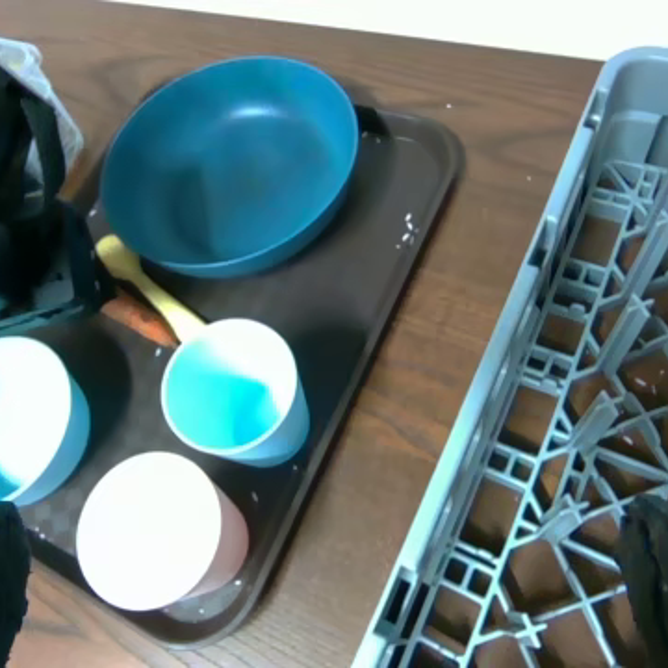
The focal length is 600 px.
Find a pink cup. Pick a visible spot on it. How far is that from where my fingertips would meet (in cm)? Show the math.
Where the fingertips would meet: at (310, 552), depth ≈ 9.5 cm
Pink cup: at (162, 527), depth ≈ 30.4 cm
Ahead = object depth - fingertip depth = 30.4 - 9.5 = 20.9 cm
Right of the fingertips ≈ -7.5 cm
Down from the fingertips ≈ 6.5 cm
Straight-line distance = sqrt(ahead^2 + right^2 + down^2) = sqrt(20.9^2 + (-7.5)^2 + 6.5^2) = 23.1 cm
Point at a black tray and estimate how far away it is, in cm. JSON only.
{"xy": [323, 297], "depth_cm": 43.5}
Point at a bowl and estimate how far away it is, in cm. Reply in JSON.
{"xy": [2, 423], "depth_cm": 44.7}
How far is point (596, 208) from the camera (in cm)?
40.9
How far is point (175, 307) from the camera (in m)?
0.46
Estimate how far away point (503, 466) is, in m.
0.35
